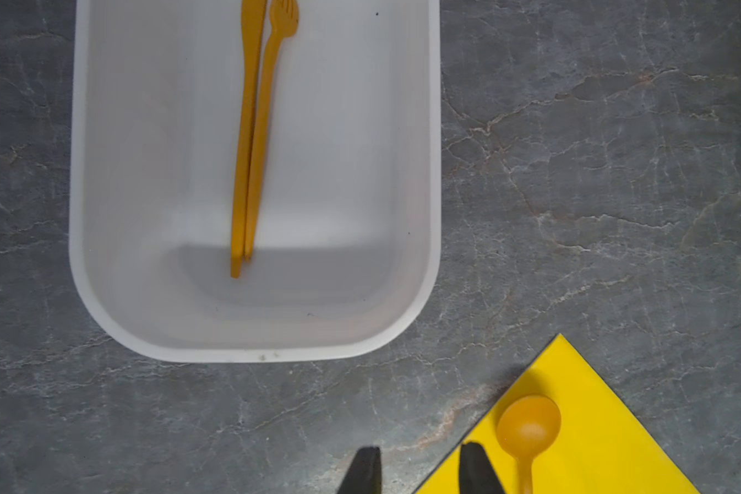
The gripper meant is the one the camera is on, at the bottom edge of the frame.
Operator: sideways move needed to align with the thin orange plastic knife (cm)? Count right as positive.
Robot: -10.0
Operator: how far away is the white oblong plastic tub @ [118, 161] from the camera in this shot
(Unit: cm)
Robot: 18.2
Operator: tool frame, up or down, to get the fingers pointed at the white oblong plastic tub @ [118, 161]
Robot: up
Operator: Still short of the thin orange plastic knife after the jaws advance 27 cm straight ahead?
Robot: No
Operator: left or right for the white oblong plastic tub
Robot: left
